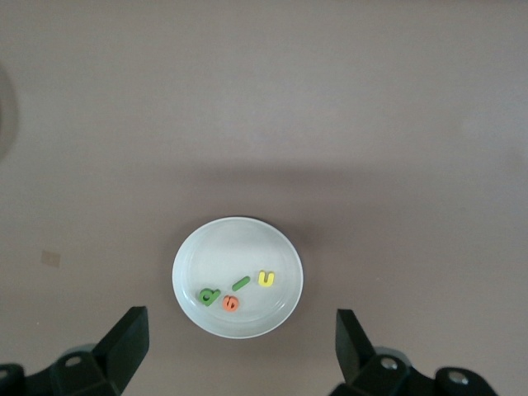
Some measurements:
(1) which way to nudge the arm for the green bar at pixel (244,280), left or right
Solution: left
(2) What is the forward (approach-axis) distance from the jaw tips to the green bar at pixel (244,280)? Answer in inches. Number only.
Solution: 13
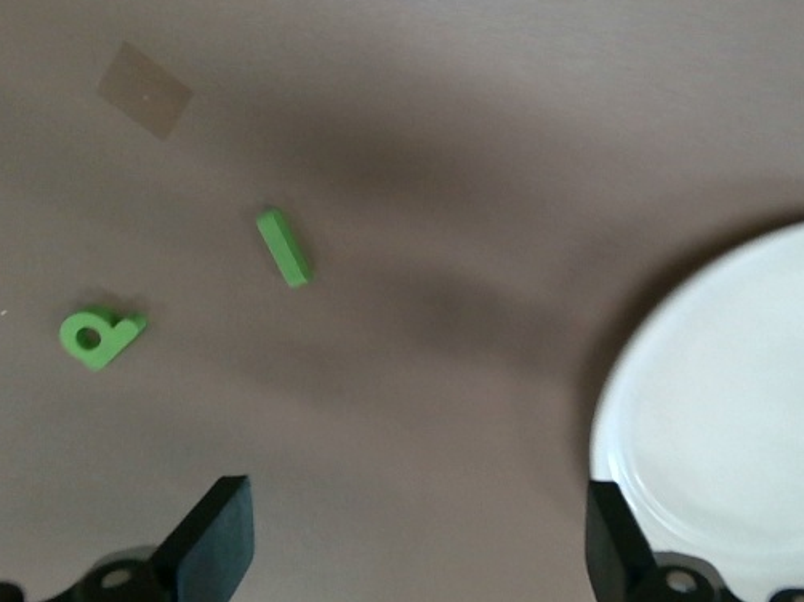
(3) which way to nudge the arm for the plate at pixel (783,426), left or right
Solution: right
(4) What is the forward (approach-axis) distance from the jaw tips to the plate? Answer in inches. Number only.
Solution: 4
